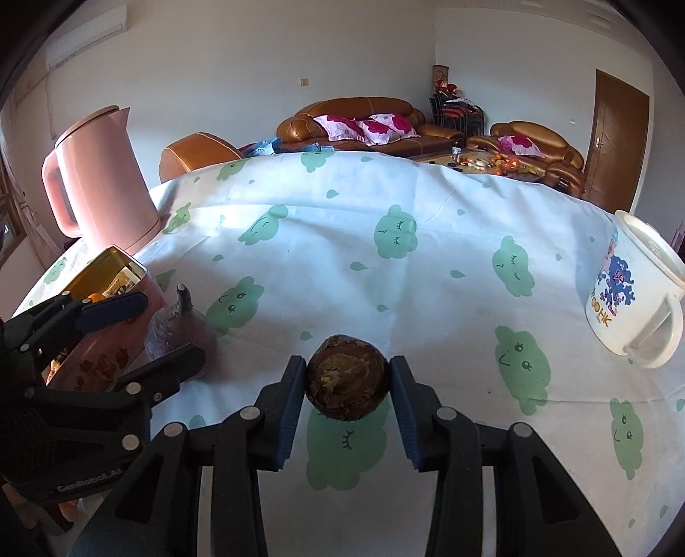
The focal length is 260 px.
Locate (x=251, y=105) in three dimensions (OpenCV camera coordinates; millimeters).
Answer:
(-901, -1807, 1911)

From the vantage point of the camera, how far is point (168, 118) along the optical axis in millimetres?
1488

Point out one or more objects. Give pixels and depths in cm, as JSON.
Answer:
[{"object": "tabletop", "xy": [428, 300], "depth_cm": 18.9}, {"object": "small brown fruit", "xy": [348, 384], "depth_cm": 10.3}]

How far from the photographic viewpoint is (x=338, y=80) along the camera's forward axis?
7.374ft

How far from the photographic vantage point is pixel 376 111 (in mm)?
2435

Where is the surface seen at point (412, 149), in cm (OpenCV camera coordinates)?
(64.2, -140.0, 220.2)

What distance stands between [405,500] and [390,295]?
0.456ft

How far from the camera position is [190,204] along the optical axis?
33.0cm

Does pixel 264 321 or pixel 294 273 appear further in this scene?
pixel 294 273

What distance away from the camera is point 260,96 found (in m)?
1.905

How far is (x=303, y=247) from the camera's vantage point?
24.5cm

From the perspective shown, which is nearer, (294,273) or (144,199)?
(294,273)

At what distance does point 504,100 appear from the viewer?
2473mm

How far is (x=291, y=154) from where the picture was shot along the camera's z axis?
1.008 feet

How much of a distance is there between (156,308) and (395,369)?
0.190m

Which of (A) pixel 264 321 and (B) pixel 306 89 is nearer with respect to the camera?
(A) pixel 264 321

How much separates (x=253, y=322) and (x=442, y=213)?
0.202 meters

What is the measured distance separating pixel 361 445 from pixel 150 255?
0.331 meters
